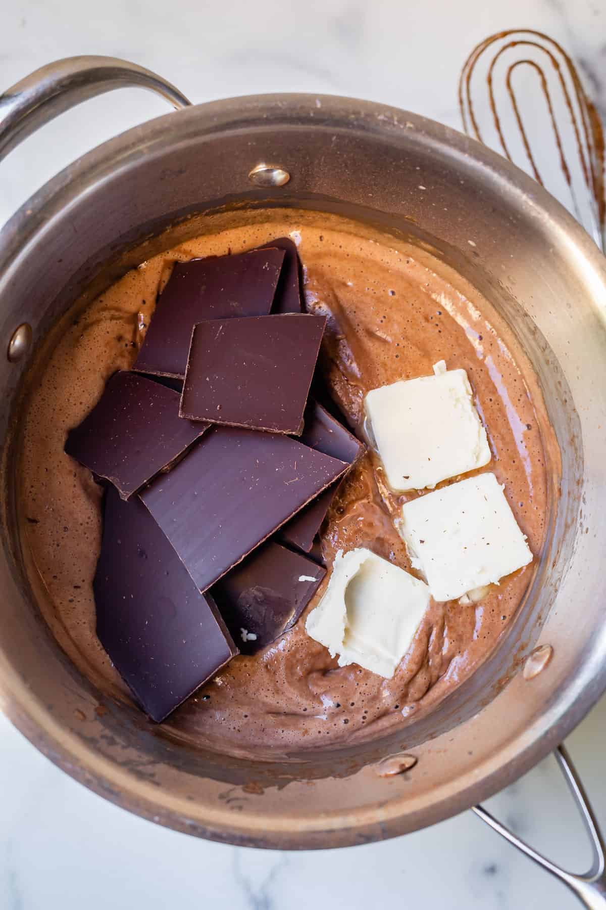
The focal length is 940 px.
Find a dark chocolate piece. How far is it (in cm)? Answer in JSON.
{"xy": [153, 612], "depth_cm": 30.1}
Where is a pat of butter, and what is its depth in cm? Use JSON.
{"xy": [427, 428], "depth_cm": 31.0}
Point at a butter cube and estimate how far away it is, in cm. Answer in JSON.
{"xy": [463, 537], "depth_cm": 30.7}
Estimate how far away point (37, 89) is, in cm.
25.4
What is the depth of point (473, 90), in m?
0.337
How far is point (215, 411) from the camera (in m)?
0.295
